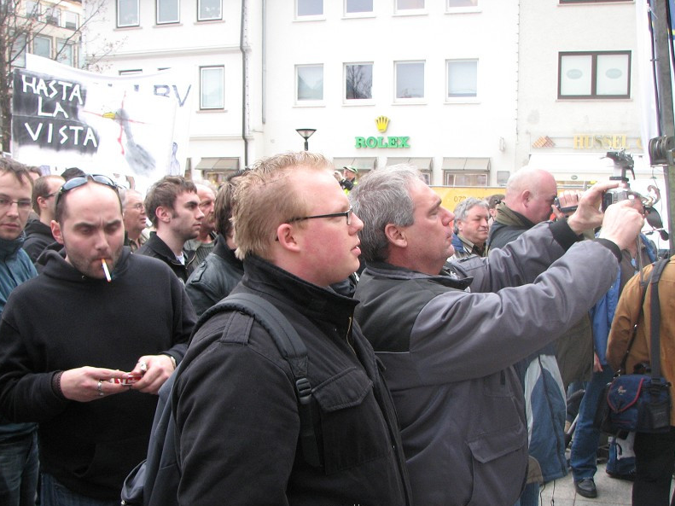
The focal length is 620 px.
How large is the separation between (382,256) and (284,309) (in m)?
0.69

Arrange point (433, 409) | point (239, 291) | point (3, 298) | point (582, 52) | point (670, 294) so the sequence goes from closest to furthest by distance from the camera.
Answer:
point (239, 291) → point (433, 409) → point (3, 298) → point (670, 294) → point (582, 52)

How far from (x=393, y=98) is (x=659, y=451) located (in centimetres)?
2091

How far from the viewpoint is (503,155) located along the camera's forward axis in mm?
21825

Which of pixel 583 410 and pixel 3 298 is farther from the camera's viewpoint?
pixel 583 410

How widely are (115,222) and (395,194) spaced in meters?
1.14

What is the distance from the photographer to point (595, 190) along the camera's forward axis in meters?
2.35

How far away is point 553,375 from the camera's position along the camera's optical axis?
2.67 metres

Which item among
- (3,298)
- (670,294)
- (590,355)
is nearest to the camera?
(3,298)

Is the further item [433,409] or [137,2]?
[137,2]

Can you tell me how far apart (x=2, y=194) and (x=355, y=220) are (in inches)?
85.7

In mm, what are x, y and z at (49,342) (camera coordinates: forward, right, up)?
(2290, -1065, -331)

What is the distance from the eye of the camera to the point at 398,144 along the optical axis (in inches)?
899

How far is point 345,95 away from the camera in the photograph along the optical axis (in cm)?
2352

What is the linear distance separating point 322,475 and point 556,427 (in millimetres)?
1528

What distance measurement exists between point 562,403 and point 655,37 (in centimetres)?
205

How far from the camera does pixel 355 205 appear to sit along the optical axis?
86.9 inches

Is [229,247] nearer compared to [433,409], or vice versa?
[433,409]

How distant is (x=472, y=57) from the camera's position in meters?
22.4

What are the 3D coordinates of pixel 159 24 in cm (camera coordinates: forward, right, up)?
(2534, -724, 929)

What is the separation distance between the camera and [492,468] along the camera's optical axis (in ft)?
6.32

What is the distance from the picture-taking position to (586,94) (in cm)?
2153

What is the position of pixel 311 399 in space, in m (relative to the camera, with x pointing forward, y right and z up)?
(1.41, -0.06, -0.33)
